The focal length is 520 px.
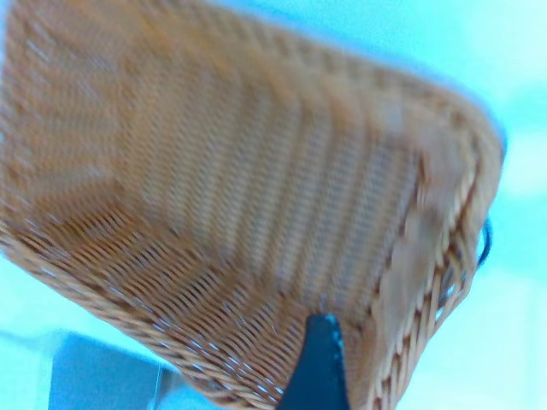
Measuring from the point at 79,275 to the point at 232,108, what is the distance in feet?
0.514

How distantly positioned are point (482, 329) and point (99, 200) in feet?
0.992

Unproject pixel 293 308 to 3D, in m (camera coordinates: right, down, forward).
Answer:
(0.018, 0.073, 0.382)

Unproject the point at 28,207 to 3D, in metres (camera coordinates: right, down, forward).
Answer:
(-0.173, -0.002, 0.378)

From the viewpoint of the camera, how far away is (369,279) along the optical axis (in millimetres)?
365

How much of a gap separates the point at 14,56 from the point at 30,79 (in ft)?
0.056

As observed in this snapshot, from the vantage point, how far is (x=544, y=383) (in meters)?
0.366

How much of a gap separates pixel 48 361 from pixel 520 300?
1.445 feet

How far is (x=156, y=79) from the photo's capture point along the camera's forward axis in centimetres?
38.2

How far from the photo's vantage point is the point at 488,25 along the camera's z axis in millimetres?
338

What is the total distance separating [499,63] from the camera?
0.342 metres

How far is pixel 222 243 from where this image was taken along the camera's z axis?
1.312ft

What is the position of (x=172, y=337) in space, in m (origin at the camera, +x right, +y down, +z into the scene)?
(-0.062, 0.082, 0.333)

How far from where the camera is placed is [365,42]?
367 millimetres

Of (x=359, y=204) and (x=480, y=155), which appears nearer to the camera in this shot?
(x=480, y=155)

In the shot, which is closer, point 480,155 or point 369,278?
point 480,155

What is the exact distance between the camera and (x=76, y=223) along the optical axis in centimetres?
39.2

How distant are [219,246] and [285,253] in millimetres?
53

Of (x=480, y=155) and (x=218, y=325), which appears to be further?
(x=218, y=325)

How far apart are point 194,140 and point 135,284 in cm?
11.4

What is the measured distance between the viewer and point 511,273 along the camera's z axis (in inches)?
14.31
